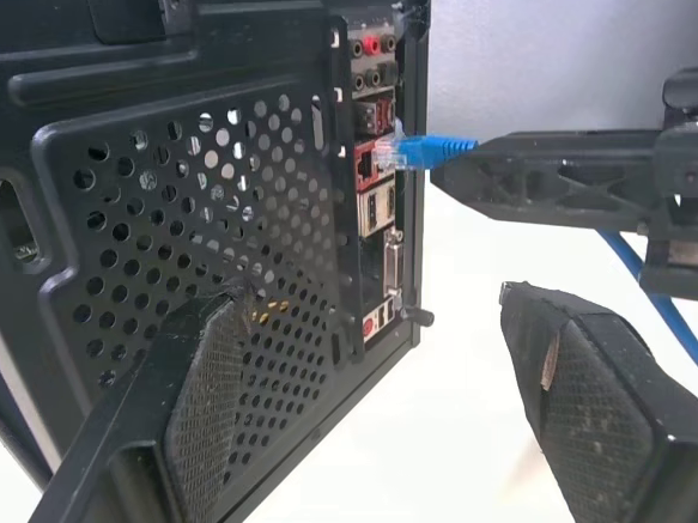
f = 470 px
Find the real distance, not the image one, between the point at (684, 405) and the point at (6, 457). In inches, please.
10.7 in
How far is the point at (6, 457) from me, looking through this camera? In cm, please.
22.1 cm
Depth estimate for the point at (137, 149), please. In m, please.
0.121 m
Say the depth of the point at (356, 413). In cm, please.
24.5 cm
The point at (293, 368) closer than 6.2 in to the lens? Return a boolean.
False
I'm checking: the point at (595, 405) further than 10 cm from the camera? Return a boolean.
False
